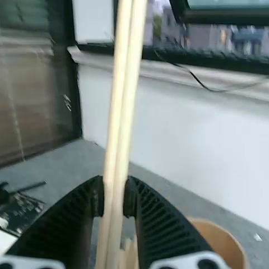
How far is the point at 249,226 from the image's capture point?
1.534ft

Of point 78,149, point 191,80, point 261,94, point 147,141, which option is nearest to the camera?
point 261,94

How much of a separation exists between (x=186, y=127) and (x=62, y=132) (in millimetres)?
414

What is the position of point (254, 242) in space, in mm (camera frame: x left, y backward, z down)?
(-203, -433, 184)

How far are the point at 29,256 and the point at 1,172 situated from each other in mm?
602

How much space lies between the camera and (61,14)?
0.670 metres

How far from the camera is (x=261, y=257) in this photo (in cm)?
40.6

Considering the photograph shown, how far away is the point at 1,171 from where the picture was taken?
0.607 m

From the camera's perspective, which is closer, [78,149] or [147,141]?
[147,141]

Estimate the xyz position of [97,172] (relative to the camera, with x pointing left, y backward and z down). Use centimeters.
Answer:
(8.9, -60.9, 9.3)

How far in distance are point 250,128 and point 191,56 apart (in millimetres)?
159

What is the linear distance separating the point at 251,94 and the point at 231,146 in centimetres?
10.8

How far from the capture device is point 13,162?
0.669m

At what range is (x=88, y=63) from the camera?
65.0 cm

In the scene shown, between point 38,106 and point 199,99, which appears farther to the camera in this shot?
point 38,106

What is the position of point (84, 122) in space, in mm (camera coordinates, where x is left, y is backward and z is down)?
(156, -783, -37)

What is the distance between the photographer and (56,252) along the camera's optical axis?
0.081 meters

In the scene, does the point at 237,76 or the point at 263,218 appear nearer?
the point at 237,76

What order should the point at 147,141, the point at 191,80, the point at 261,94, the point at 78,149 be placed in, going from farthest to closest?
the point at 78,149, the point at 147,141, the point at 191,80, the point at 261,94

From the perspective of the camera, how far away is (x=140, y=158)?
2.130 ft

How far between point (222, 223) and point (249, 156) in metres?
0.134

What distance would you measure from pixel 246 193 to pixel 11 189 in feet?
1.575

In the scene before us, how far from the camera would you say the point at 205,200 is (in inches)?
20.77
